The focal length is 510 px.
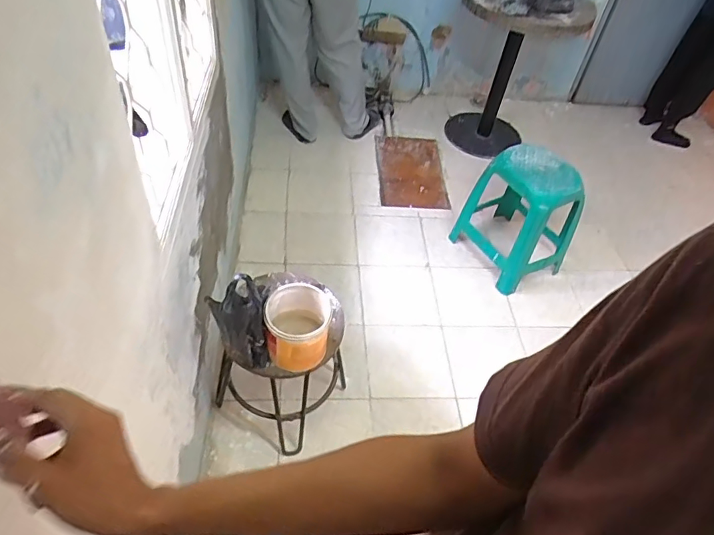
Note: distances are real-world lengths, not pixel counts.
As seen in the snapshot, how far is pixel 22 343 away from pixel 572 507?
0.54 meters

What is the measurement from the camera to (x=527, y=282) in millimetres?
2079

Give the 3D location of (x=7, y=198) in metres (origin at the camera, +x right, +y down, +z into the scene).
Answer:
(-0.346, -0.068, 0.508)

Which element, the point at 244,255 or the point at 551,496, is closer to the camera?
the point at 551,496

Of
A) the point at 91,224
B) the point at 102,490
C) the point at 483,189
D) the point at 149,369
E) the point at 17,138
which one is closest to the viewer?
the point at 102,490

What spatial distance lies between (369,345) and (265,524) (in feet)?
4.73

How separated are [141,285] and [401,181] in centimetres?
179.0

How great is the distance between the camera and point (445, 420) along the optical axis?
1.63 metres

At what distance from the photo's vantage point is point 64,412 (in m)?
0.41

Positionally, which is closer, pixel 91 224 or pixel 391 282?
pixel 91 224

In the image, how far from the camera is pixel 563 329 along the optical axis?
2010 mm

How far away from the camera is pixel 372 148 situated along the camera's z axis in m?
2.66

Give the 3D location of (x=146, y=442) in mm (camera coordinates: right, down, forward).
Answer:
(-430, 357, 1046)

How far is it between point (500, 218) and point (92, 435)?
2167mm

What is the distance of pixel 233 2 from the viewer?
2.16 meters

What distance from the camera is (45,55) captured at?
0.58 m

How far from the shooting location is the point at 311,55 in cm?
237.7

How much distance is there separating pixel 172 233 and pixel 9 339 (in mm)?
663

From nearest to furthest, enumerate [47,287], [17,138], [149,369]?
[17,138] → [47,287] → [149,369]

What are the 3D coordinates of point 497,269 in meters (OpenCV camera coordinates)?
(0.571, 0.009, 2.079)

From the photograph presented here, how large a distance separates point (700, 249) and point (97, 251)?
2.401 ft

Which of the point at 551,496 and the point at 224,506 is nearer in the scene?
the point at 551,496

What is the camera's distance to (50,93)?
0.59 m
